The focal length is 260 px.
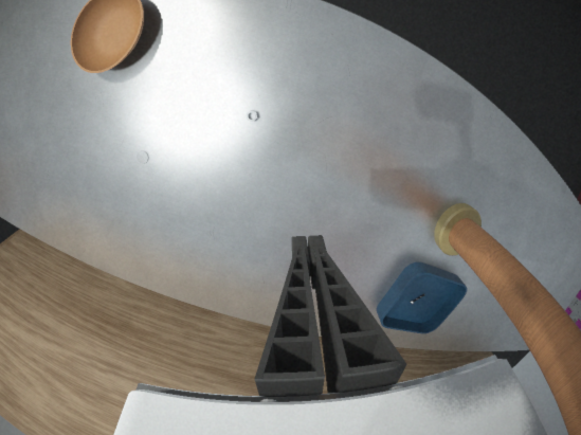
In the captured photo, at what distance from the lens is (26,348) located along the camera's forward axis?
11.53 inches

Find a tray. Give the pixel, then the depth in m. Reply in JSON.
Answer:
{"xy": [425, 306], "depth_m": 0.452}

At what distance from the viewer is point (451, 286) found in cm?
43.3

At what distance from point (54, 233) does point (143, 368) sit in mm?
330

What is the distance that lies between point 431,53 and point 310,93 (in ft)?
3.795

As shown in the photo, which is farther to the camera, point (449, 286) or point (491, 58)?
point (491, 58)

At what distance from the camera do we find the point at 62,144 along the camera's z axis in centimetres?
29.5

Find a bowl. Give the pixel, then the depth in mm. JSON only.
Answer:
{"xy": [107, 29], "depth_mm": 227}

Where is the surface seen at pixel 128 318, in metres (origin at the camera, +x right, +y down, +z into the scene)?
(-0.386, 0.240, 0.509)

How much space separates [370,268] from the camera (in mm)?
406

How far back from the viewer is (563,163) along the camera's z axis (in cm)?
120.0

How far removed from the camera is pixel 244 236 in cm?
37.4

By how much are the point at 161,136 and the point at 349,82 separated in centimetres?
25.1

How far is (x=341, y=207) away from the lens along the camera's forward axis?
0.359 meters

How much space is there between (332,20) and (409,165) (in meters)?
0.217

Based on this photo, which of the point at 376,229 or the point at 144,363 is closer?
the point at 376,229

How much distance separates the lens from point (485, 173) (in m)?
0.338

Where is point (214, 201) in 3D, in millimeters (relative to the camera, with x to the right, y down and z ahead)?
(-105, -22, 349)

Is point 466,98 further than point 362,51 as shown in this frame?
Yes
